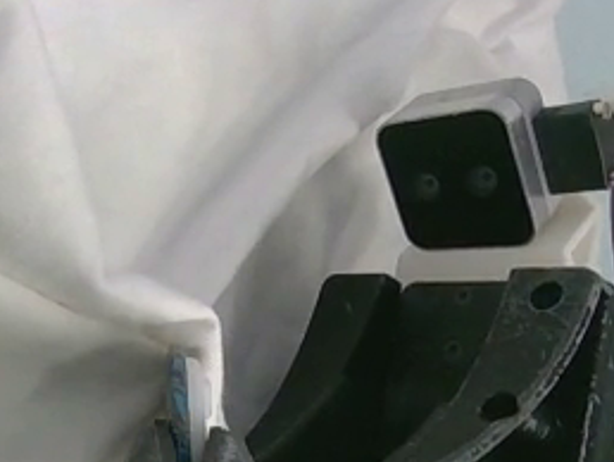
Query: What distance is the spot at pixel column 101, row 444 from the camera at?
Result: 17.9 cm
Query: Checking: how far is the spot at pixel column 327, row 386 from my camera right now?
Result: 22.3 cm
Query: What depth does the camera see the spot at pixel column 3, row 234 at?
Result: 17.1 cm
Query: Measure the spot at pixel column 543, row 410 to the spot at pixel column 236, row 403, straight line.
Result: 8.2 cm
